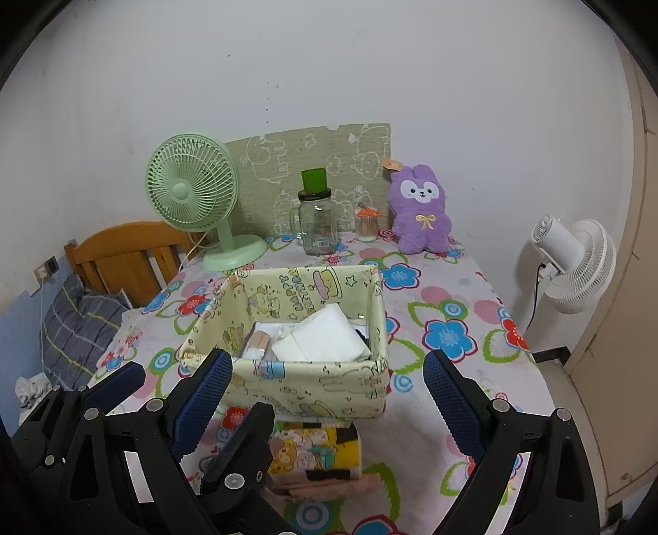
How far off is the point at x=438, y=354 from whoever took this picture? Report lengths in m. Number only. 0.101
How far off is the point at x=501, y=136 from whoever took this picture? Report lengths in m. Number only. 0.472
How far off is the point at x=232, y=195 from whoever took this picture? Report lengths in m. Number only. 0.460
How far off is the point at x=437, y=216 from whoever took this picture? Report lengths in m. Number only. 0.501
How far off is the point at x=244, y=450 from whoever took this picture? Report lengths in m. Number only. 0.073
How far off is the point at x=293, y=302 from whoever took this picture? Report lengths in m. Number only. 0.339
